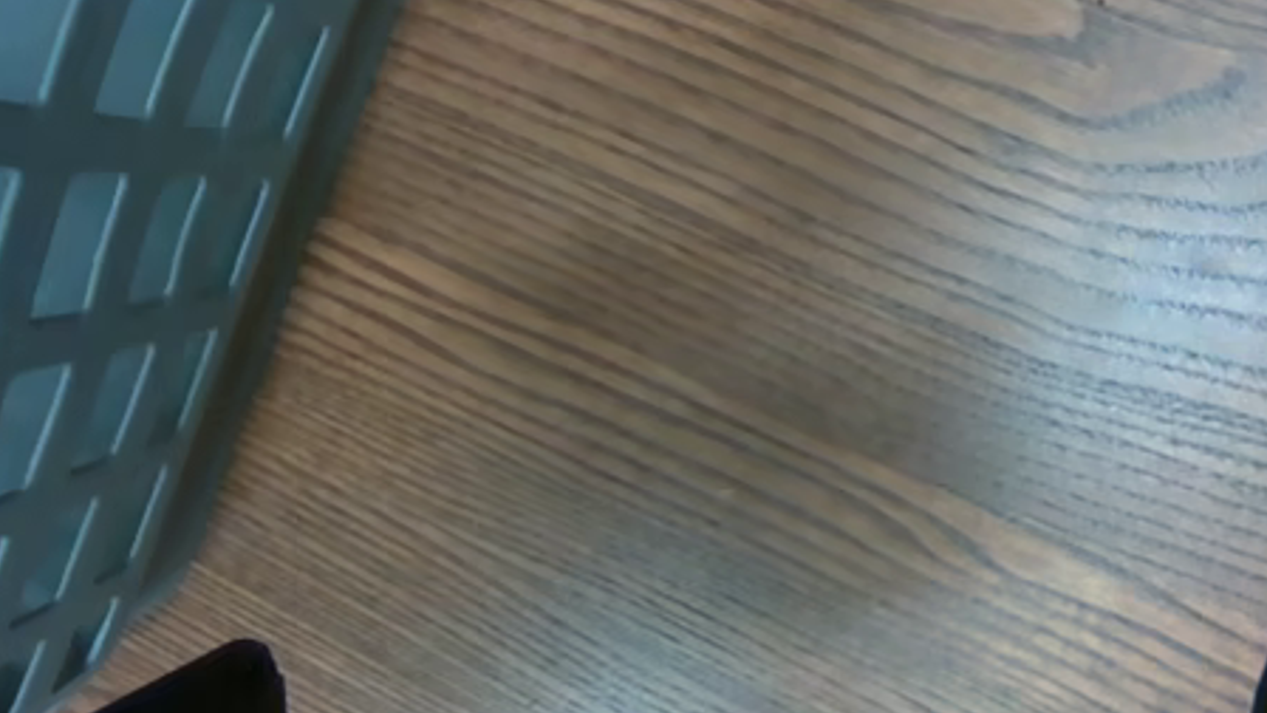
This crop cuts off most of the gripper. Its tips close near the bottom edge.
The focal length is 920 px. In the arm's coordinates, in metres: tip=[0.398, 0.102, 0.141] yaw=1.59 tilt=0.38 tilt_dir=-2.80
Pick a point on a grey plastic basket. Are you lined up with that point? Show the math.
Grey plastic basket: at (117, 9)
Where the gripper would land: (824, 442)
Gap right in the image: about -0.106 m
Gap up in the image: about 0.085 m
Image right, in the arm's axes = (cos(yaw), sin(yaw)) = (cos(1.59), sin(1.59)) = (-0.019, 1.000)
Image up, in the arm's axes = (-sin(yaw), cos(yaw)) = (-1.000, -0.019)
Move = gap right * image right + gap up * image up = -0.106 * (-0.019, 1.000) + 0.085 * (-1.000, -0.019) = (-0.083, -0.108) m
Goal = tip + move = (0.398, 0.102) + (-0.083, -0.108) = (0.315, -0.006) m
Length of the move = sqrt((-0.083)^2 + (-0.108)^2) = 0.136 m
Lined up (within 0.02 m)? 0.136 >= 0.02, so no
